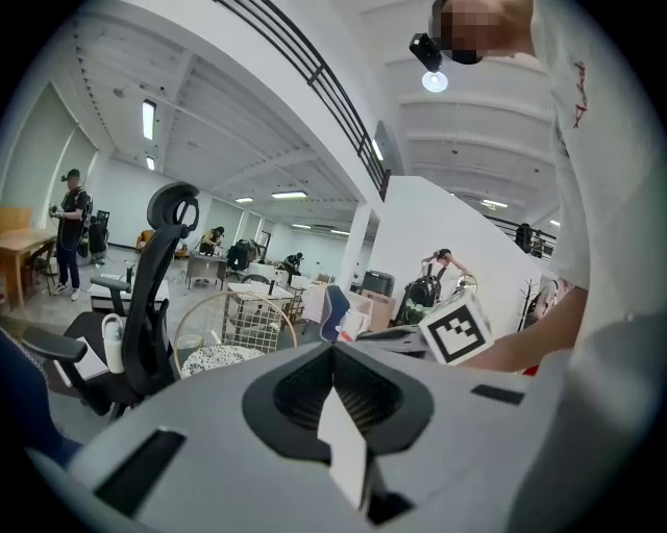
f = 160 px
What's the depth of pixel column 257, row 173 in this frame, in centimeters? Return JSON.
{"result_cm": 293}
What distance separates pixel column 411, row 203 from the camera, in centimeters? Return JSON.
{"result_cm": 352}
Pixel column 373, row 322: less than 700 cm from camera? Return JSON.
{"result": true}
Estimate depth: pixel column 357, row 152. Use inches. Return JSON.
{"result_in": 101}
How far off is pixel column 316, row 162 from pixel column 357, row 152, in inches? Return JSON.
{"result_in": 32}
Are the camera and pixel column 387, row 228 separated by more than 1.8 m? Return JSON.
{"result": true}
